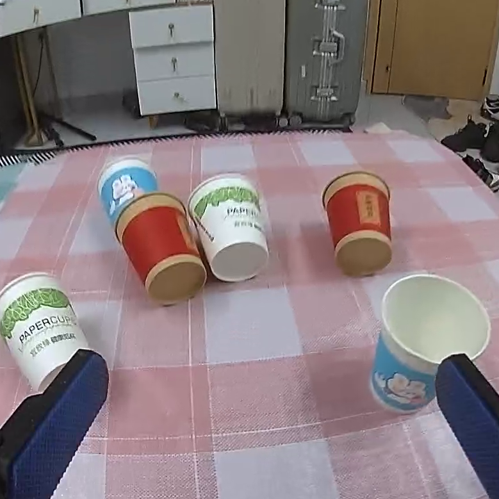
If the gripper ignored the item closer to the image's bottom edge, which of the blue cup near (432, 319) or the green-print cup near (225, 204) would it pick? the green-print cup
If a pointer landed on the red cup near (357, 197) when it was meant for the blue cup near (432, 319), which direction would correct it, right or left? right
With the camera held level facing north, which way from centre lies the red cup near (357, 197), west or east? east
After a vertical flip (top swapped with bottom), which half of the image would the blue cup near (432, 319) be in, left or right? right
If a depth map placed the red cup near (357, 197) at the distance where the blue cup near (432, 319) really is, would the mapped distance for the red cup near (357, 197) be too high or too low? too low
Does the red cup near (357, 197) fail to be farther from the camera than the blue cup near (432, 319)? no
